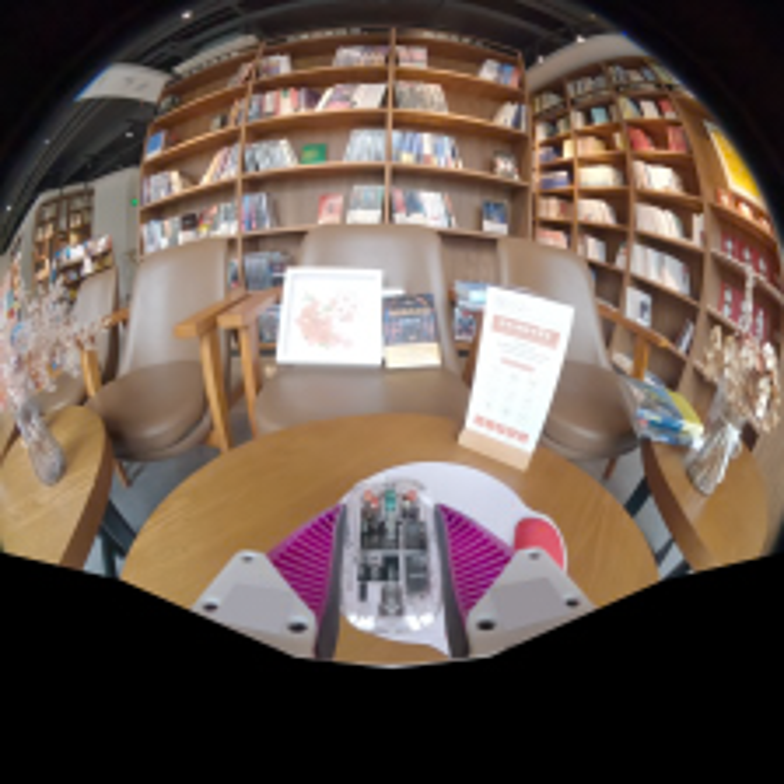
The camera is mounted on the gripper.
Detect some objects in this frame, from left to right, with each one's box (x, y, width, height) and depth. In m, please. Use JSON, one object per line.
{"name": "brown leather armchair", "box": [84, 238, 158, 224], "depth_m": 0.672}
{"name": "brown leather armchair", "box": [217, 224, 252, 210], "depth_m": 0.913}
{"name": "stack of magazines", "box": [242, 192, 34, 39], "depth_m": 1.478}
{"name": "stack of magazines", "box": [245, 140, 53, 32], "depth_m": 1.270}
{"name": "white framed picture", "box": [276, 266, 106, 102], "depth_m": 0.855}
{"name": "green book", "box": [301, 144, 25, 20], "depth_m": 1.440}
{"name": "stack of magazines", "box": [343, 130, 42, 31], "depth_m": 1.315}
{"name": "stack of magazines", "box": [392, 130, 70, 38], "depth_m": 1.343}
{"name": "stack of magazines", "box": [392, 189, 63, 39], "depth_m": 1.534}
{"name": "white sign with wooden base", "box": [458, 287, 116, 182], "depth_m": 0.327}
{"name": "brown leather armchair", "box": [497, 238, 168, 238], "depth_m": 0.692}
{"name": "red cup", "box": [514, 518, 53, 52], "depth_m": 0.267}

